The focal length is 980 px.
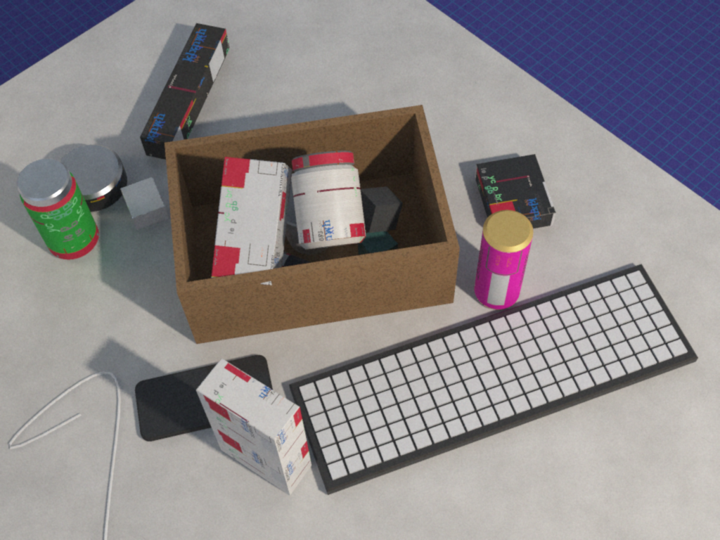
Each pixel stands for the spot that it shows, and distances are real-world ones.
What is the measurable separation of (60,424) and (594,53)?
1872 mm

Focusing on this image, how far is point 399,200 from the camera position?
44.85 inches

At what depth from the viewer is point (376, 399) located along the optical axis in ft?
3.513

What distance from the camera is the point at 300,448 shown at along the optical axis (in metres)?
0.980

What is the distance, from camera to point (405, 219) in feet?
3.946

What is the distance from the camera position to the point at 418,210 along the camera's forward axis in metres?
1.209

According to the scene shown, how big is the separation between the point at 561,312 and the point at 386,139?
28.8cm

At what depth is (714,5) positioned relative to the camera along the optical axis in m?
2.607

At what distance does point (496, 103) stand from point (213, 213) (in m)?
0.399

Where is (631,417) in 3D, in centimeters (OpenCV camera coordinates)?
(29.4, 16.0, 106.7)

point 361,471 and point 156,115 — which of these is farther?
point 156,115

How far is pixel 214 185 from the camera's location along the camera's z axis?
1.191 m

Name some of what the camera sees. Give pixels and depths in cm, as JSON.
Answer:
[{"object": "box", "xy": [185, 89], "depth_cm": 127.1}, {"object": "jar", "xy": [58, 208], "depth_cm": 109.7}]

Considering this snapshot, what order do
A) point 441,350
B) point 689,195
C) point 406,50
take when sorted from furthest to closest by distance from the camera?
point 406,50 → point 689,195 → point 441,350

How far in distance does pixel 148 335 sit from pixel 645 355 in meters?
0.561

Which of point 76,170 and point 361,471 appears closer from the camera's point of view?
point 361,471

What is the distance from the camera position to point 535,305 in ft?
3.688

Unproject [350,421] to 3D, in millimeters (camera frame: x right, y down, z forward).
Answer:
(-10, 162, 1055)
